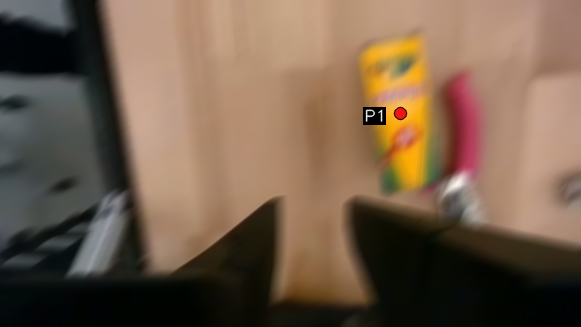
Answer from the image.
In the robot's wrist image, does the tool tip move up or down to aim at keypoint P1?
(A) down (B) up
(B)
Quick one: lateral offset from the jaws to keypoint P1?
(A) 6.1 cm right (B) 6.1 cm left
(A)
